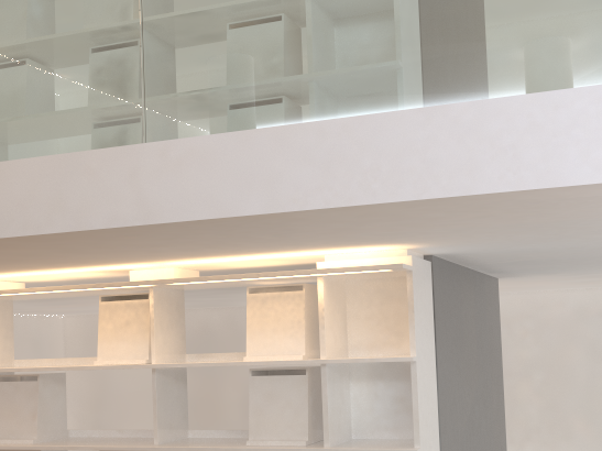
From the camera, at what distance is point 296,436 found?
372 cm

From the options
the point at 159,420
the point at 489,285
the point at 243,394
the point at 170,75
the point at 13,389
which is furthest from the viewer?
the point at 243,394

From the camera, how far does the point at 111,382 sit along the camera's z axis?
8.59 meters

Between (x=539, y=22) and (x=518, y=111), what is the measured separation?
262mm

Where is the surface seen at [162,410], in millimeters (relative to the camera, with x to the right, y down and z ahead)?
(-569, 761, 3942)

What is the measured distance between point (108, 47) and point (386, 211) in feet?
3.12

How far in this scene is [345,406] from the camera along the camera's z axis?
3.84m

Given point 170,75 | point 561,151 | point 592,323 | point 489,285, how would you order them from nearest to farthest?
point 561,151
point 170,75
point 489,285
point 592,323

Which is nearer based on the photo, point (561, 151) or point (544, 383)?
point (561, 151)

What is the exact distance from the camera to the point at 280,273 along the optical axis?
11.8 ft

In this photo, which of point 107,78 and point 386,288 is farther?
point 386,288

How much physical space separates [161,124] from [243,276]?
1021 millimetres

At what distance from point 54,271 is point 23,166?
49.9 inches

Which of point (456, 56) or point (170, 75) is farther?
point (170, 75)

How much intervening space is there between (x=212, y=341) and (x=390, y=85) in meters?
6.00

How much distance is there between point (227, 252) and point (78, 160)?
89cm

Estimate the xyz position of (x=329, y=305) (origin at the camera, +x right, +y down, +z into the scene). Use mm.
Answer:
(109, 307, 3748)

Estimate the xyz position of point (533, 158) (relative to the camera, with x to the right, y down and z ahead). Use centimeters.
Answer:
(53, -15, 230)

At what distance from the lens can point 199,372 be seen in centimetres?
832

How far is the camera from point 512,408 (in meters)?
7.45

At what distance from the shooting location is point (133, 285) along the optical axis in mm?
3793

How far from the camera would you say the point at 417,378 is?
354 centimetres

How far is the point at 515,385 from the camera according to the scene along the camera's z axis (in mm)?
7464
